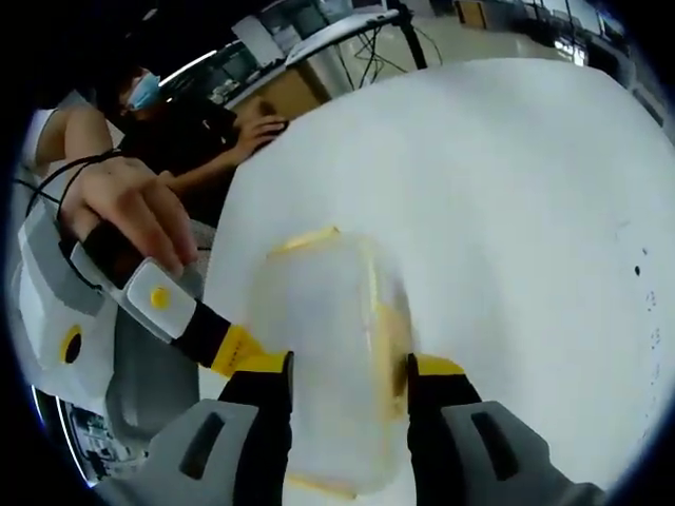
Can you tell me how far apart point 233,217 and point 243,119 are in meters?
0.59

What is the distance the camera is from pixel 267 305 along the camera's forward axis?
24.8cm

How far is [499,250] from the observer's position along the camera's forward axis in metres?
0.16

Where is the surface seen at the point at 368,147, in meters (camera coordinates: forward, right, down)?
(0.283, 0.030, -0.151)

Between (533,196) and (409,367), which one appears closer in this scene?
(409,367)

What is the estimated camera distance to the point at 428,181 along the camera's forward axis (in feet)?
0.72

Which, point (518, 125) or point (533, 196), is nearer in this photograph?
point (533, 196)

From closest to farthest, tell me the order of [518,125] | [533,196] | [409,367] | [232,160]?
1. [409,367]
2. [533,196]
3. [518,125]
4. [232,160]

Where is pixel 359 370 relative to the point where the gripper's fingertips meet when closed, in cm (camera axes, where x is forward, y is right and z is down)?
(4.6, -0.1, 4.2)

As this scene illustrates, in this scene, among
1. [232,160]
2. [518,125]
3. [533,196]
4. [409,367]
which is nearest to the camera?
[409,367]

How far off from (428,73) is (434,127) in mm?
219

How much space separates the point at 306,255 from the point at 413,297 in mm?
129

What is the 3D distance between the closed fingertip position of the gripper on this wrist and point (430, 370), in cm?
5.1

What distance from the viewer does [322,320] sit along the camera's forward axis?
0.21 metres

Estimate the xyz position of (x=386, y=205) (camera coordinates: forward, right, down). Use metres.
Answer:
(0.230, 0.042, -0.054)

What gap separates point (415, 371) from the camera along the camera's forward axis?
0.09 m

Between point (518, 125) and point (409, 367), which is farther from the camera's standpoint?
point (518, 125)

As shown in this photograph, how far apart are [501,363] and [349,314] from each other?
0.14m

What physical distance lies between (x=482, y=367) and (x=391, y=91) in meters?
0.45

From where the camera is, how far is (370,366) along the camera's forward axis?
0.562 feet

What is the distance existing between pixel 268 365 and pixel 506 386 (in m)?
0.17

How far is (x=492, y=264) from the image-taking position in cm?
15.9

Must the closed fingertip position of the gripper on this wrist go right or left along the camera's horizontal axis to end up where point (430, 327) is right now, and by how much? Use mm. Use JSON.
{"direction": "right", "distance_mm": 56}

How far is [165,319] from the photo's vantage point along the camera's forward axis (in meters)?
0.07

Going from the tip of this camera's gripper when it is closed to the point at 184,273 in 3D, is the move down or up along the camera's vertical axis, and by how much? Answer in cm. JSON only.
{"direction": "up", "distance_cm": 4.7}

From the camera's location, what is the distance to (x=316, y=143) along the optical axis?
0.35 metres

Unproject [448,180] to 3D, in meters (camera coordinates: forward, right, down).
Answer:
(0.208, 0.107, -0.079)
